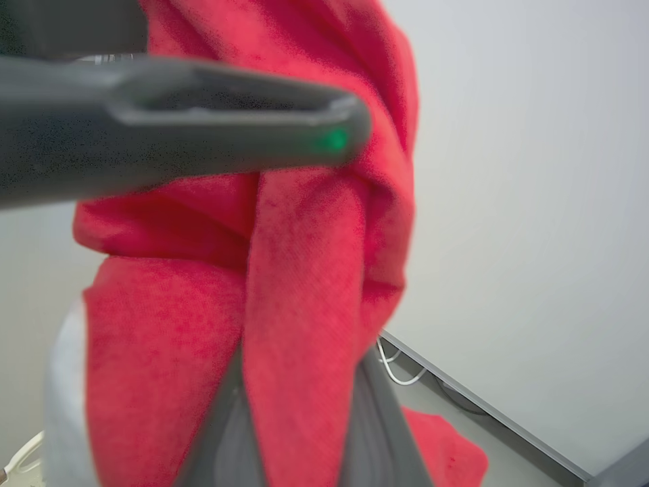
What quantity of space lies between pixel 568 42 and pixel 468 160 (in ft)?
0.622

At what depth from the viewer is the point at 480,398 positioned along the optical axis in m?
0.648

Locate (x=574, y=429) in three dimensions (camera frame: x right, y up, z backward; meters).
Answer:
(0.422, -0.314, -0.561)

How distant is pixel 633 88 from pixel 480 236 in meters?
0.267

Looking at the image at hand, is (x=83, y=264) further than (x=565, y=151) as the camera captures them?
Yes

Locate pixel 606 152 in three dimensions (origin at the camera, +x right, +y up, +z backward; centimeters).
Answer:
(36.8, 11.9, -43.6)

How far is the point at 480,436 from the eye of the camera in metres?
0.667

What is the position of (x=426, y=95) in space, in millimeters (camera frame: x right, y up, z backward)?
(166, 242, -546)

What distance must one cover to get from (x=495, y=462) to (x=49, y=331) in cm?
88.1

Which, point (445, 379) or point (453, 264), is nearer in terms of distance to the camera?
point (453, 264)

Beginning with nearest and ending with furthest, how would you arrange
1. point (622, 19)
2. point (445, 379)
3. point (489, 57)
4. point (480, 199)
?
point (622, 19)
point (489, 57)
point (480, 199)
point (445, 379)

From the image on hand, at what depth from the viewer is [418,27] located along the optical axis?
0.521m

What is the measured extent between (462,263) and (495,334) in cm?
13.9

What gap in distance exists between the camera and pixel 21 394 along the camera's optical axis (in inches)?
19.25

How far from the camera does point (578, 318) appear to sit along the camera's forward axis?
512mm

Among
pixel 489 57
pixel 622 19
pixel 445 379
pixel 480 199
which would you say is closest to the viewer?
pixel 622 19

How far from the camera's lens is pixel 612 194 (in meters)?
0.445

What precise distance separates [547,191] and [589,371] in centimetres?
29.2

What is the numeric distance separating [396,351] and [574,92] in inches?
23.63

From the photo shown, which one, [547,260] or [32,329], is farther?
[32,329]

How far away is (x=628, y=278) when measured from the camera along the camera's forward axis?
0.461 metres

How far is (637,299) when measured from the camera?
0.461 meters

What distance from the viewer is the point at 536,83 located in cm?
45.6
